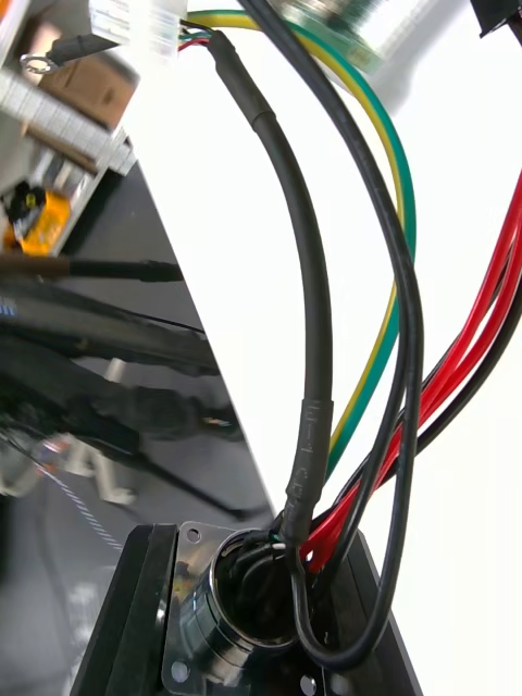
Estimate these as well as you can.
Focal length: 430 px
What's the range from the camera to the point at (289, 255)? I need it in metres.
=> about 0.440 metres
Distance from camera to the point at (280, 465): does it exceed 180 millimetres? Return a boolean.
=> true
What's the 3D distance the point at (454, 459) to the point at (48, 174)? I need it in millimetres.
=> about 2613 millimetres
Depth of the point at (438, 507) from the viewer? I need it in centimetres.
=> about 28.5 centimetres
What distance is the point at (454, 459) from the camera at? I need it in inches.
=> about 11.3 inches
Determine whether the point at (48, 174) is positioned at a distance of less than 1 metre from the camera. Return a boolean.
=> false
